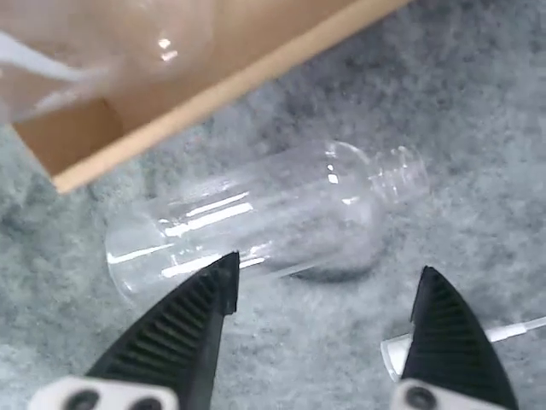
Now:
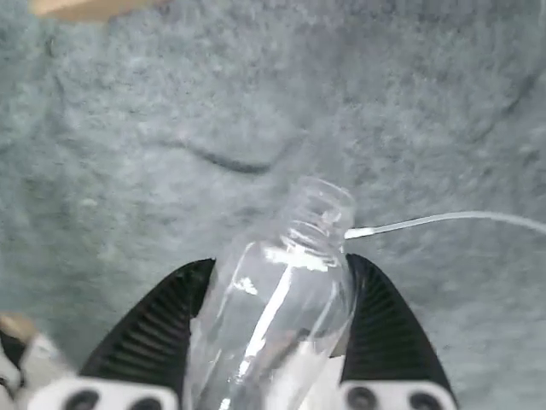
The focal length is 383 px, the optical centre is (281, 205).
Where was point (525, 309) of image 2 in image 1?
out of view
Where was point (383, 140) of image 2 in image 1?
[518, 210]
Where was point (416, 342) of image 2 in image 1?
on the gripper
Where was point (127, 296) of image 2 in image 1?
out of view
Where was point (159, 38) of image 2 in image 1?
[214, 156]
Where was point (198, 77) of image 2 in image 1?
[265, 187]
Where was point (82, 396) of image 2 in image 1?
on the gripper
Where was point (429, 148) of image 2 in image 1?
out of view
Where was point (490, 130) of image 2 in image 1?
out of view
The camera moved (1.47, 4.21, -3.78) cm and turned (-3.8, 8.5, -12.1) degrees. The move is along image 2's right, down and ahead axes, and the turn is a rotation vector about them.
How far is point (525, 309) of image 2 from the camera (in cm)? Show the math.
In image 1: out of view, so can't triangulate
Depth by eye ≈ 24.1 cm
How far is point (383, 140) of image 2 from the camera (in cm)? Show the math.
In image 1: (518, 210)
Lens distortion: small
With the camera's turn undone = (518, 210) rotated by (3.8, -8.5, 12.1) degrees = (442, 225)
Disparity in y = 225 - 140 = 85 px
Pixels from centre = 225 - 205 = 20 px
Depth = (focal length · move down - pixels from centre · move ahead) / disparity = (383 · 4.21 - 20 · (-3.78)) / 85 = (1612.43 - (-75.6)) / 85 = 1688.03 / 85 = 19.9 cm
